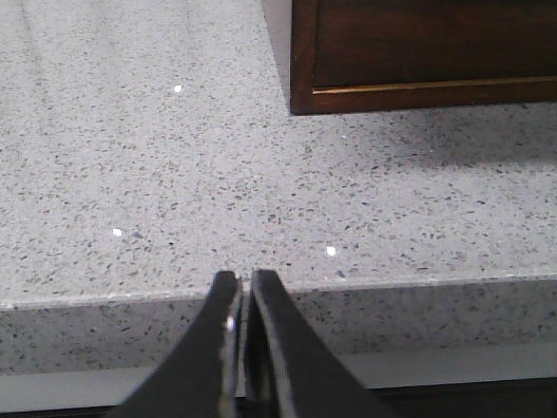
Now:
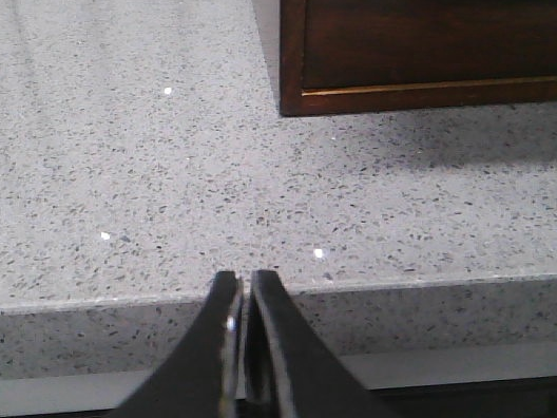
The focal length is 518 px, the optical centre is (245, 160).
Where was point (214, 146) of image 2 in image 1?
[225, 143]
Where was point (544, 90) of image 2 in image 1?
[556, 89]
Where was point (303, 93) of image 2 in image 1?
[314, 91]
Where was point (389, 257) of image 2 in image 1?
[402, 255]
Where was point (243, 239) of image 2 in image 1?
[254, 236]
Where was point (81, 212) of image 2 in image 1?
[93, 209]
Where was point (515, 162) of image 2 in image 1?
[527, 161]
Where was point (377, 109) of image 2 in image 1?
[387, 107]
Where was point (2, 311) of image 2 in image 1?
[16, 306]
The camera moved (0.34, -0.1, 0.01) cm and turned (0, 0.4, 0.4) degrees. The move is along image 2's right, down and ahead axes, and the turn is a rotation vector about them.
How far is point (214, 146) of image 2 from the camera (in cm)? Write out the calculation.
Same point in image 1: (225, 143)
Lens distortion: small
Corrected for the turn = (225, 143) rotated by (0, -0.4, -0.4) degrees = (221, 143)
Disparity in x = 221 − 214 = 7 px, too small to triangulate
Estimated depth ≈ 26.6 cm
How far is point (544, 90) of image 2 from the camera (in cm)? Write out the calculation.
Same point in image 1: (556, 89)
Lens distortion: small
Corrected for the turn = (556, 89) rotated by (0, -0.4, -0.4) degrees = (551, 87)
Disparity in x = 551 − 544 = 7 px, too small to triangulate
Estimated depth ≈ 27.7 cm
